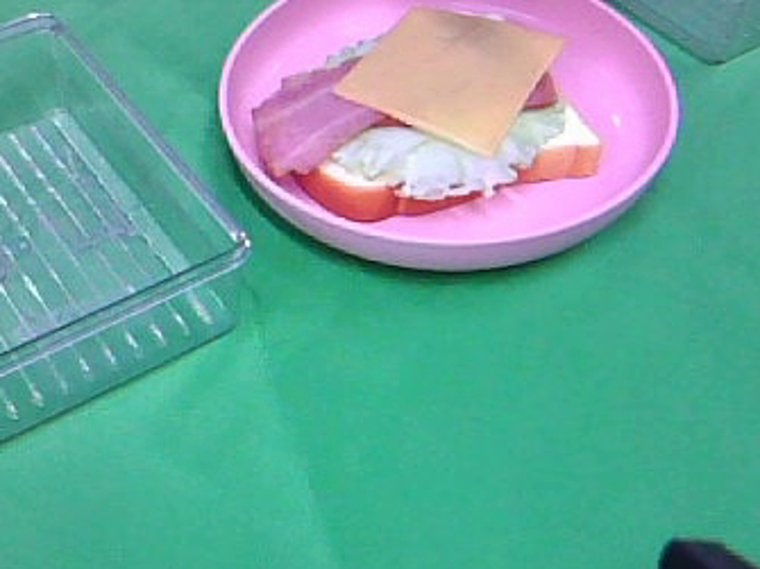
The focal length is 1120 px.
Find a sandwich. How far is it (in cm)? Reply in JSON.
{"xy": [416, 121], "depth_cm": 49.5}
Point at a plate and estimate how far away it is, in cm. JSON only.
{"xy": [613, 75], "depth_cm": 54.6}
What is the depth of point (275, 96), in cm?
52.9
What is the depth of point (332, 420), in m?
0.436
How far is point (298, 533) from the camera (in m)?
0.404
